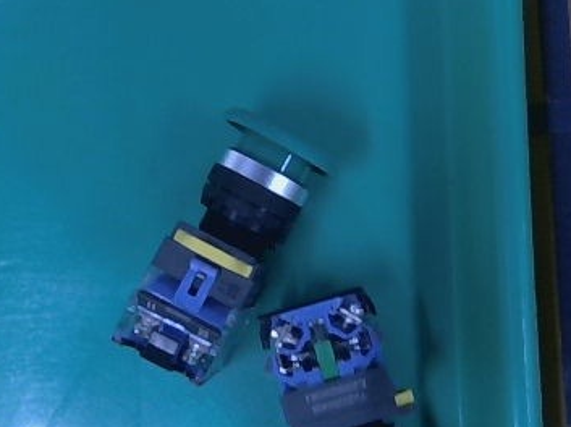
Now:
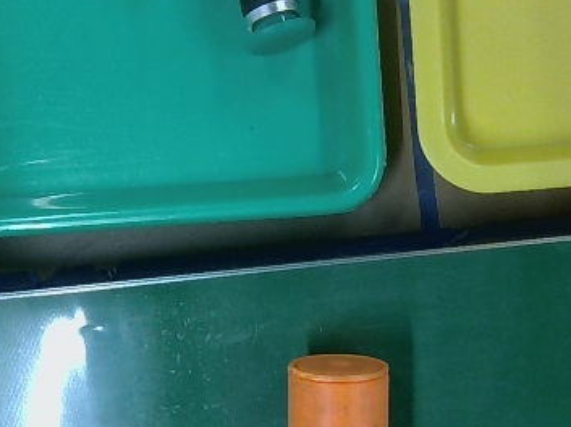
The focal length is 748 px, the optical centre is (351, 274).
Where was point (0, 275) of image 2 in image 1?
out of view
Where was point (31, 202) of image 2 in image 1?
out of view
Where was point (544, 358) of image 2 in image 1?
out of view
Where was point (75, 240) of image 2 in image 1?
out of view
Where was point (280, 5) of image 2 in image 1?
out of view
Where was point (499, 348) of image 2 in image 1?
out of view
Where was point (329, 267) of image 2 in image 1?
out of view
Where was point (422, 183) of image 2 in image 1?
out of view
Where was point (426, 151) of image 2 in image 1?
out of view
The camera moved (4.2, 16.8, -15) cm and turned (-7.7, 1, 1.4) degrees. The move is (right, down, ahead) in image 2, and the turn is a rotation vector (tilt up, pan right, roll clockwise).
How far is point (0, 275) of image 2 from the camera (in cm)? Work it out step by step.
Match in image 1: out of view, so can't triangulate
Depth ~ 41.8 cm
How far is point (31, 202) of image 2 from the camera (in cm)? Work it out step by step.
Match in image 1: out of view, so can't triangulate
Depth ~ 40.7 cm
